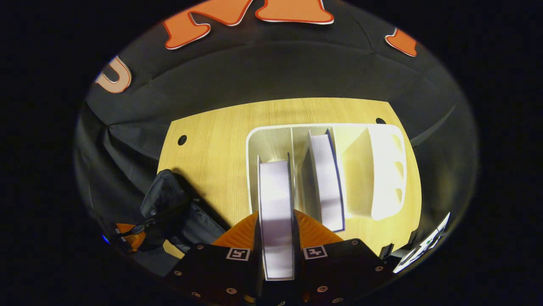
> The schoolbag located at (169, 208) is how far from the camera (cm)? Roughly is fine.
31 cm from the camera.
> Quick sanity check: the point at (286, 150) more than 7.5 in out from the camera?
yes
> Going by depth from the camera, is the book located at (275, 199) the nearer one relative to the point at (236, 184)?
yes
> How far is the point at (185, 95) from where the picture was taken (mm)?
That's 372 mm.
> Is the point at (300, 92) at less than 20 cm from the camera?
no
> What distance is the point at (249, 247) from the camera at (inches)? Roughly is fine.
That's 3 in.
